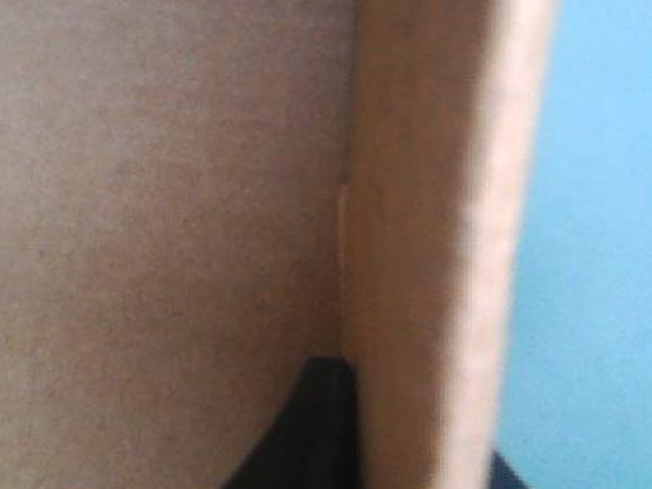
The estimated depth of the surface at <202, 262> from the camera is 15.0 cm.
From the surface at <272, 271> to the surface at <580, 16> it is 7.2 cm.
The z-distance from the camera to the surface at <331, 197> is 14.8 cm.
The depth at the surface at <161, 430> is 15.7 cm.
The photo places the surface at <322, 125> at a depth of 14.5 cm.
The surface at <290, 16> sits 14.1 cm from the camera.
